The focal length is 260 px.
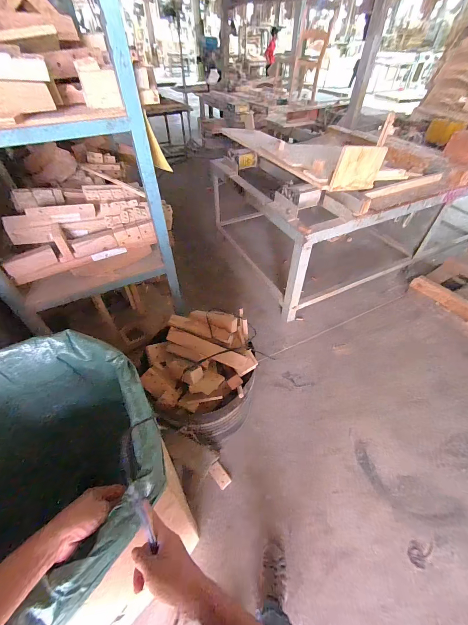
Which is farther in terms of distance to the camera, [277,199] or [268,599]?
[277,199]

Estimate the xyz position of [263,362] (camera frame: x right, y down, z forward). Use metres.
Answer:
(0.197, 0.336, 1.749)

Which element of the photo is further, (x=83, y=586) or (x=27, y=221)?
(x=27, y=221)

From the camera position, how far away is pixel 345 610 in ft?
3.504

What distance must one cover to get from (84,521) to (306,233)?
1487mm

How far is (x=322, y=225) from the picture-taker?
1.601 m

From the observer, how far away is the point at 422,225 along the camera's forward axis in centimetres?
219.4

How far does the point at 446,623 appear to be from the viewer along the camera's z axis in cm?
102.8

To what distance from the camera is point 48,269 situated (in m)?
1.116

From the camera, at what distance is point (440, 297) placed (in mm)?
1969

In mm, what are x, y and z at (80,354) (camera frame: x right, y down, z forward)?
(-426, 115, 724)

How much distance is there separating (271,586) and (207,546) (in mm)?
303

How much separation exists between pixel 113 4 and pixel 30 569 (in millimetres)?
1187

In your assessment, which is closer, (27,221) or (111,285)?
(27,221)

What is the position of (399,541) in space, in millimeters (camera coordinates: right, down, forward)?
(743, 1029, 1175)

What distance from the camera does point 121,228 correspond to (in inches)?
47.46

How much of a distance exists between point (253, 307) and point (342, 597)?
6.001ft

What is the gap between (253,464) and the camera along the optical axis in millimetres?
1399

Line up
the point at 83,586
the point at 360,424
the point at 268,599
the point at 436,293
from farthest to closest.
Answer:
the point at 436,293 → the point at 360,424 → the point at 268,599 → the point at 83,586

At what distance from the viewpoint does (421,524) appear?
1.173 meters

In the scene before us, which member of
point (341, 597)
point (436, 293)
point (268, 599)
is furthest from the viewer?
point (436, 293)

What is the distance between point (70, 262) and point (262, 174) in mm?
2054

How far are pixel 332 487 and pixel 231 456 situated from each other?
571 mm
